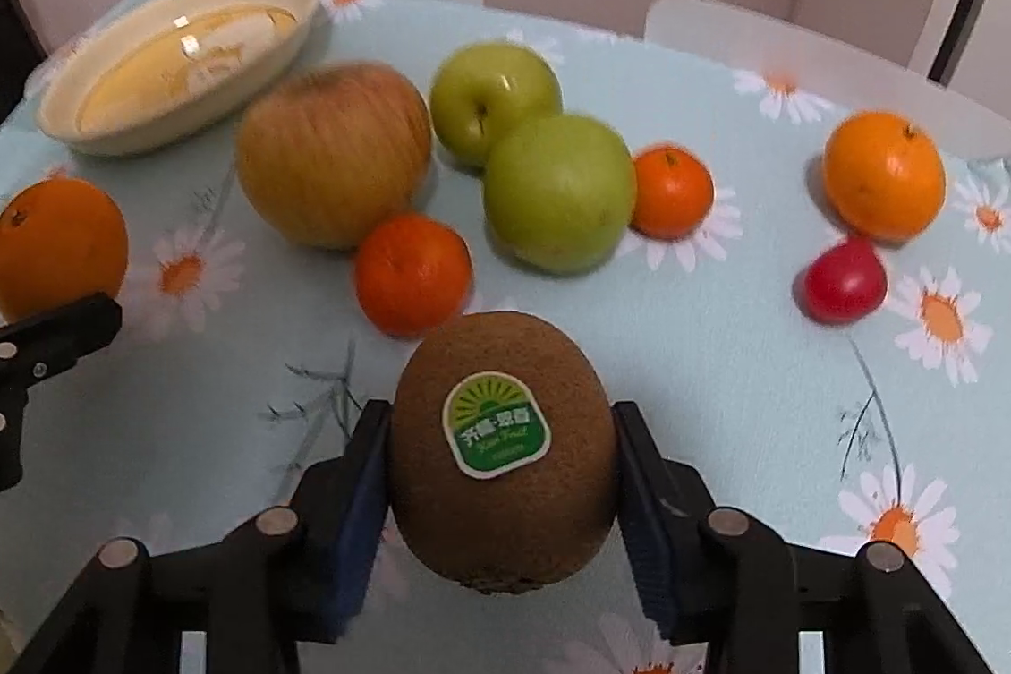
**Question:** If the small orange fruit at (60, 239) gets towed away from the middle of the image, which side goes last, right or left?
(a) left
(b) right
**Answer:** b

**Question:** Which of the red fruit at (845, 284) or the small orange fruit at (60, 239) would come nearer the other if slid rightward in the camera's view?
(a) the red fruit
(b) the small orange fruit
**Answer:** b

